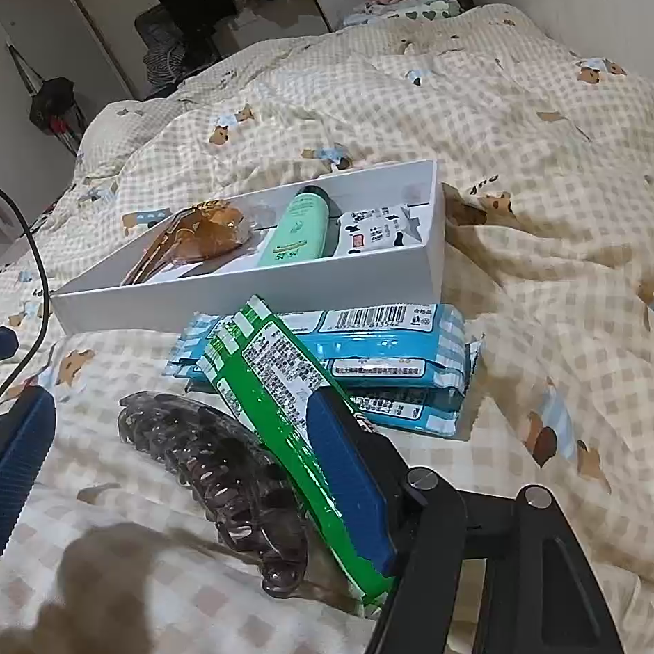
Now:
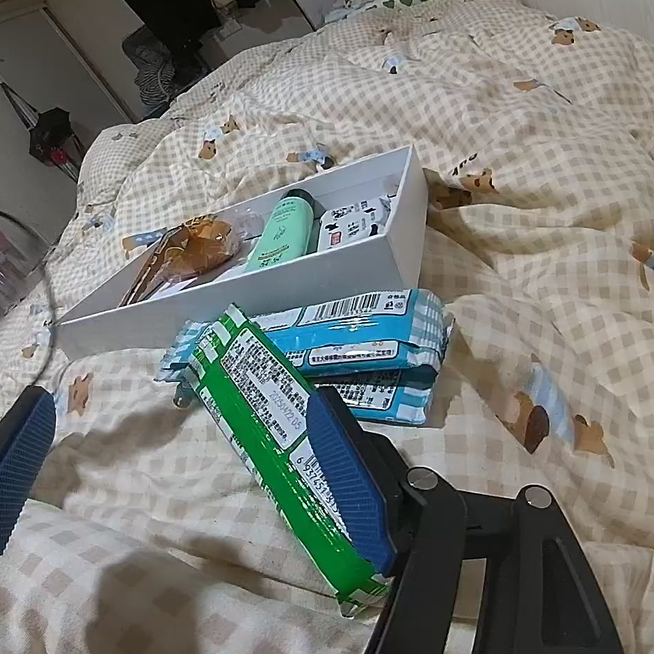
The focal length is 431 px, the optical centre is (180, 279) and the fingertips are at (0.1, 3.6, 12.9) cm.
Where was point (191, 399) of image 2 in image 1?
[205, 387]
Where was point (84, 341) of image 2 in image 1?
[81, 315]
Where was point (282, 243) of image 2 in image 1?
[298, 238]
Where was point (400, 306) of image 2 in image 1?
[426, 322]
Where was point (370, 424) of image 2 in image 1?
[397, 430]
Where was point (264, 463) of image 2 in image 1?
[290, 461]
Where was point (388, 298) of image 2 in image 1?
[414, 312]
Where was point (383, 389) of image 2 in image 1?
[411, 400]
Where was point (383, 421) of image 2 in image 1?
[412, 431]
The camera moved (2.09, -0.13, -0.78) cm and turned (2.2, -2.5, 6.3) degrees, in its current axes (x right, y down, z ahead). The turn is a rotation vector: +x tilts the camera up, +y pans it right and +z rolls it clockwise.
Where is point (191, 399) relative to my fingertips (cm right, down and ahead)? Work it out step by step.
Match in image 1: (205, 387)
Lens distortion: small
Corrected for the turn = (205, 387) rotated by (-2.2, 2.5, -6.3) degrees = (237, 401)
Shift in x = 237 − 191 = 46 px
Pixels from centre = 237 − 180 = 57 px
Depth = (focal length × move right − pixels from centre × move ahead) / shift = (431 × 2.09 − 57 × (-0.78)) / 46 = (900.79 − (-44.46)) / 46 = 945.25 / 46 = 20.5 cm
Right of the camera ≈ 0.5 cm
Down from the camera ≈ 5.9 cm
From the fingertips = (right, down, depth) − fingertips = (0.5, 5.9, 20.5) − (0.1, 3.6, 12.9) = (0.4, 2.3, 7.6) cm
Between the fingers? no
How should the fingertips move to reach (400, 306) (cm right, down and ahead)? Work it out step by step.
Match in image 1: (426, 322)
Lens distortion: too large to triangulate
Depth ≈ 13.9 cm
Right of the camera ≈ 7.8 cm
Down from the camera ≈ 1.0 cm
From the fingertips = (right, down, depth) − fingertips = (7.8, 1.0, 13.9) − (0.1, 3.6, 12.9) = (7.7, -2.6, 1.0) cm
Between the fingers? no
